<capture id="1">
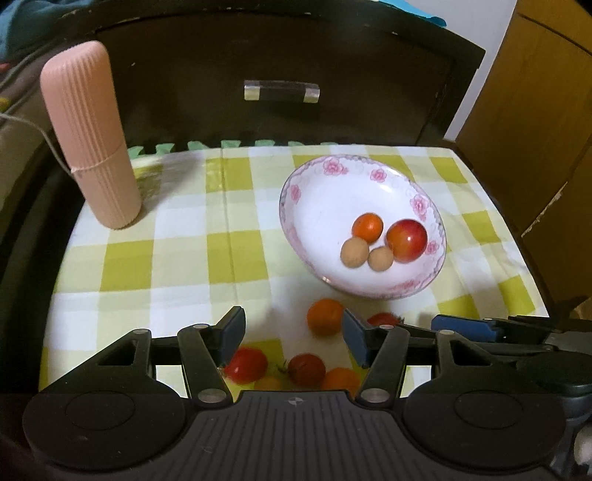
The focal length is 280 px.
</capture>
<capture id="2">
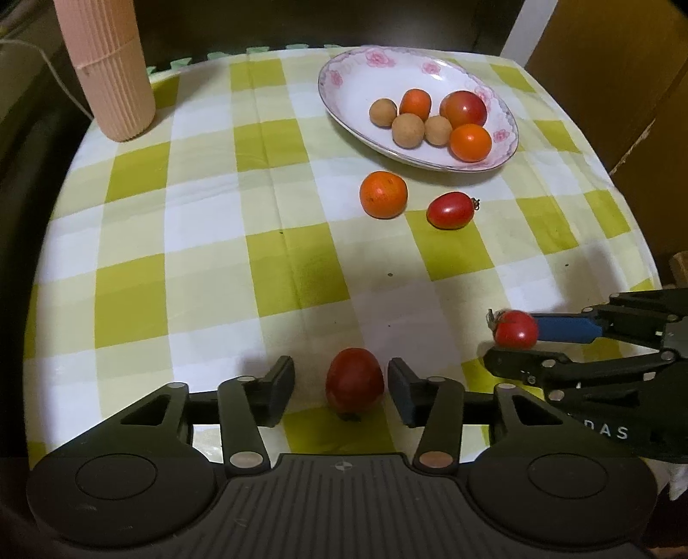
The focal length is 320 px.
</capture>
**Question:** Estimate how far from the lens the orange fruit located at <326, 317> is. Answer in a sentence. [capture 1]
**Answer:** Seen from the camera, the orange fruit located at <326, 317> lies at a depth of 21.9 cm.

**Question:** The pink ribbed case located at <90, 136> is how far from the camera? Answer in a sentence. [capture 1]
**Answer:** The depth of the pink ribbed case located at <90, 136> is 15.5 cm.

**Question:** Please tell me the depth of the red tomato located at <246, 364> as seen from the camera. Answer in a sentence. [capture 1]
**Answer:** The z-distance from the camera to the red tomato located at <246, 364> is 18.6 cm.

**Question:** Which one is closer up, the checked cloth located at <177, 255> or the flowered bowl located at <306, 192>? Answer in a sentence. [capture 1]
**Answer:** Of the checked cloth located at <177, 255> and the flowered bowl located at <306, 192>, the camera is closer to the checked cloth.

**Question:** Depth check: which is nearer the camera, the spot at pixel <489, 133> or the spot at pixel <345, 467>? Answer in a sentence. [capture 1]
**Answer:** Out of the spot at pixel <489, 133> and the spot at pixel <345, 467>, closest to the camera is the spot at pixel <345, 467>.

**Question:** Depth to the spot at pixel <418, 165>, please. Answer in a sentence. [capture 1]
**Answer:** Measured from the camera, the spot at pixel <418, 165> is 37.7 cm away.

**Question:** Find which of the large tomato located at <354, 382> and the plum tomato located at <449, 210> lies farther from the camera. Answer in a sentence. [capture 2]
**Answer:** Depth comparison of the large tomato located at <354, 382> and the plum tomato located at <449, 210>: the farther is the plum tomato.

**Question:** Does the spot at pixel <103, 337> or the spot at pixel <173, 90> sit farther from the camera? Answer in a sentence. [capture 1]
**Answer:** Of the spot at pixel <103, 337> and the spot at pixel <173, 90>, the more distant from the viewpoint is the spot at pixel <173, 90>.

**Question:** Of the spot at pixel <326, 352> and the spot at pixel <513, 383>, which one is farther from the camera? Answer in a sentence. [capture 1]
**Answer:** Comparing how far the spot at pixel <513, 383> and the spot at pixel <326, 352> are from the camera, the farther is the spot at pixel <326, 352>.

